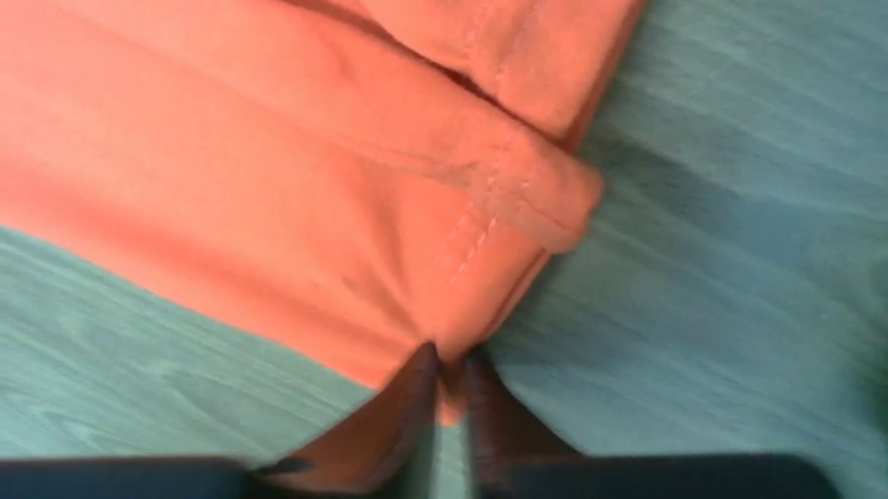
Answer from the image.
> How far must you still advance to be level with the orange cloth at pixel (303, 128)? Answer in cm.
2.5
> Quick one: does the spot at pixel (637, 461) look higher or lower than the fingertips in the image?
lower
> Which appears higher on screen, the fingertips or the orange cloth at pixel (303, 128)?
the orange cloth at pixel (303, 128)
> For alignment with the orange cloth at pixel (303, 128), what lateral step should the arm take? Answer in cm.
3.1 to the left
